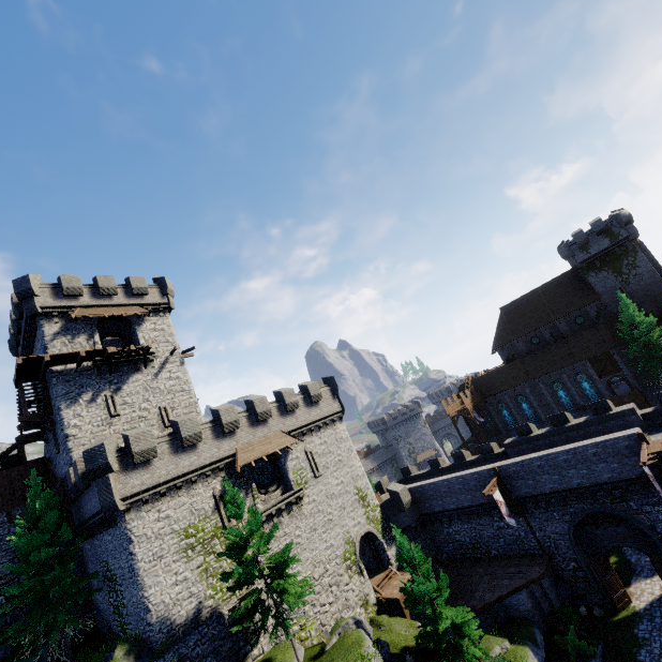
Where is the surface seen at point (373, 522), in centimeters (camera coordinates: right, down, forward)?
(376, 1708, 3026)

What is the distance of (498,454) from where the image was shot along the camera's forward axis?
3110 centimetres

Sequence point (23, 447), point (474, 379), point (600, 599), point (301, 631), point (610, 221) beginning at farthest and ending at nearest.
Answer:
point (474, 379)
point (610, 221)
point (23, 447)
point (600, 599)
point (301, 631)

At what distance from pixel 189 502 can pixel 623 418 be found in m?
30.9

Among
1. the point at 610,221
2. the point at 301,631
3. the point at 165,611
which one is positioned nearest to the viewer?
the point at 165,611

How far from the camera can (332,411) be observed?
33.0 meters

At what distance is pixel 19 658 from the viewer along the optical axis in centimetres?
2080

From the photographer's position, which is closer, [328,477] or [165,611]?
[165,611]

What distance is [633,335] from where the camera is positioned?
3692 cm

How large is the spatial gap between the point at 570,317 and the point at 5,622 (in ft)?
207

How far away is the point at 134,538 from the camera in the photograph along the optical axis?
19430 millimetres

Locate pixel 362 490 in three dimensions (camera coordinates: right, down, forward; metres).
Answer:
(2.90, 14.66, 31.23)

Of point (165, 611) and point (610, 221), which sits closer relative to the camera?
point (165, 611)

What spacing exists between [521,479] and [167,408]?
29.1 meters

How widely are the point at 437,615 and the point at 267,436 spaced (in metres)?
16.0

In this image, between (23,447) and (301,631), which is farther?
(23,447)

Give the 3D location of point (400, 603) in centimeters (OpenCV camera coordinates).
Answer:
(509, 2016, 2500)

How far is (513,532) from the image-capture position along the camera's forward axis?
27.4m

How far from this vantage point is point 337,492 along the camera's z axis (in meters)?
29.5

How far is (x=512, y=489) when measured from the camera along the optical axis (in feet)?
87.9

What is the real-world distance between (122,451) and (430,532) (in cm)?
2788

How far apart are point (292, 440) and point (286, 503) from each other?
15.2 feet

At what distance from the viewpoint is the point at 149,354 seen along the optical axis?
1184 inches
